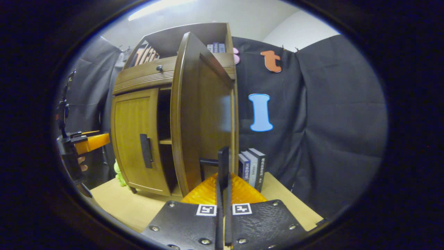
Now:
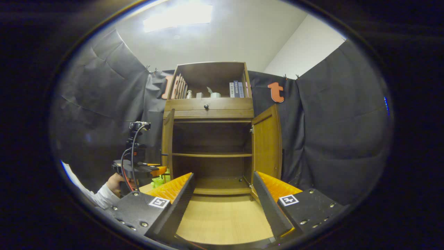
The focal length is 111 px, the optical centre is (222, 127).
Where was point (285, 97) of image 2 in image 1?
[283, 67]
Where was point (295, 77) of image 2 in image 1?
[294, 50]
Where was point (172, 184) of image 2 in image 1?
moved
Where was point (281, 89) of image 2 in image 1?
[277, 58]
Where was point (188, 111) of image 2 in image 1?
[139, 78]
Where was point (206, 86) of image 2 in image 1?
hidden
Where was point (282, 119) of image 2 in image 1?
[279, 93]
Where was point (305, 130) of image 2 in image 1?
[307, 109]
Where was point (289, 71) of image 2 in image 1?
[287, 43]
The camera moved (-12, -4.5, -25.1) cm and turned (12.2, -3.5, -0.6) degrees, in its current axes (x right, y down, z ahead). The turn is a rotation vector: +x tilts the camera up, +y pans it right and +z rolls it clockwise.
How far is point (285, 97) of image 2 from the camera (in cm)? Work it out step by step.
Same point in image 1: (283, 67)
Lens distortion: too large to triangulate
Depth by eye: about 111.0 cm
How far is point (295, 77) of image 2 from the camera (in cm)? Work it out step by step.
Same point in image 1: (294, 50)
Lens distortion: too large to triangulate
Depth by eye: about 127.8 cm
